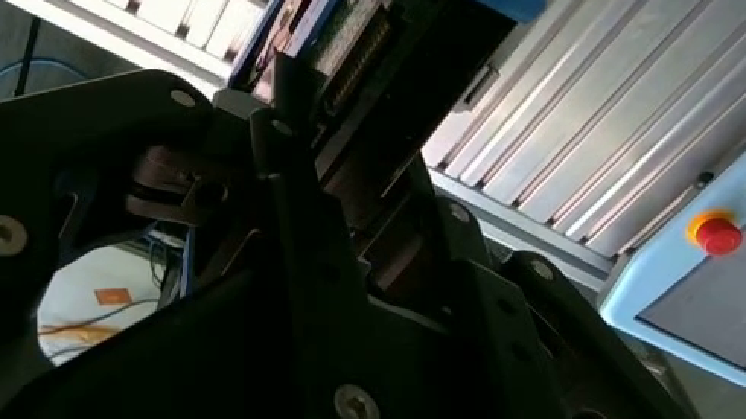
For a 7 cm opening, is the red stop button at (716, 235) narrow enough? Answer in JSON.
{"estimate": true}
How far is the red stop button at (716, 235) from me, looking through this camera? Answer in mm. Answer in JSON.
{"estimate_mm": 464}
